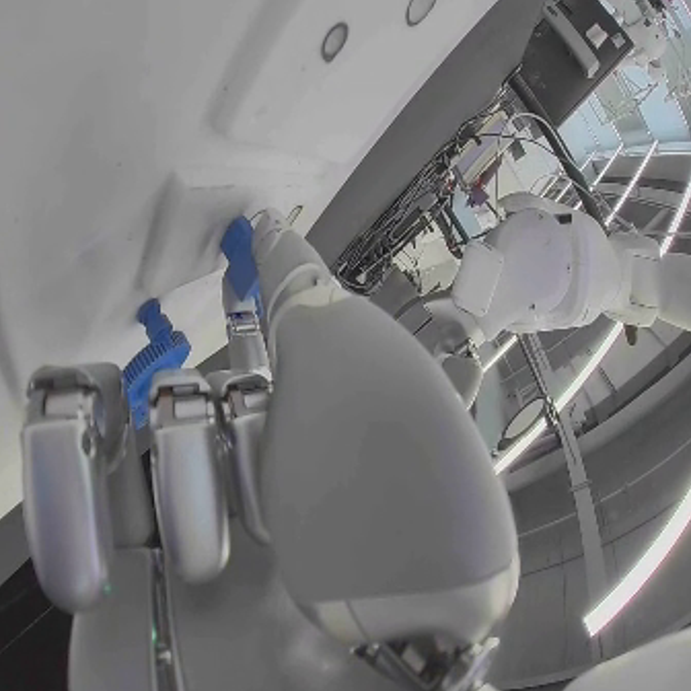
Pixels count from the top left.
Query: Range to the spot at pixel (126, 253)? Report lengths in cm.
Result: 8 centimeters
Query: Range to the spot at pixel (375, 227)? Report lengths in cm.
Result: 59 centimeters
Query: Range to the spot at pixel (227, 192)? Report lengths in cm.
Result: 10 centimeters
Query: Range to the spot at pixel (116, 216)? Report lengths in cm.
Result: 7 centimeters
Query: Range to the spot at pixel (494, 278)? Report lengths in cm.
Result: 20 centimeters
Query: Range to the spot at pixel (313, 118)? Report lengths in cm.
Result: 11 centimeters
